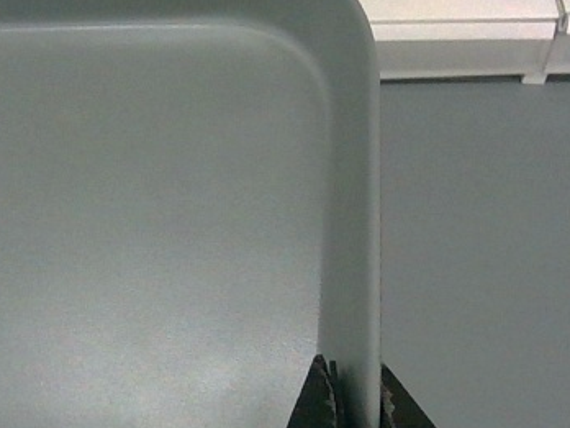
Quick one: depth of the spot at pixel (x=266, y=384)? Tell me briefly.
The camera sees the spot at pixel (x=266, y=384) at a depth of 10.3 centimetres.

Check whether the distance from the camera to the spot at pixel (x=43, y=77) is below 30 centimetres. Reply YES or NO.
YES

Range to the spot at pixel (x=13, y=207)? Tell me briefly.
The spot at pixel (x=13, y=207) has a depth from the camera of 11.9 centimetres.

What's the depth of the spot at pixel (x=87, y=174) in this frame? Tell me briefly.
The distance from the camera to the spot at pixel (x=87, y=174) is 12.1 centimetres.

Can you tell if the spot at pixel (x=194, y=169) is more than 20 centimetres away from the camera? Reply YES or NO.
NO

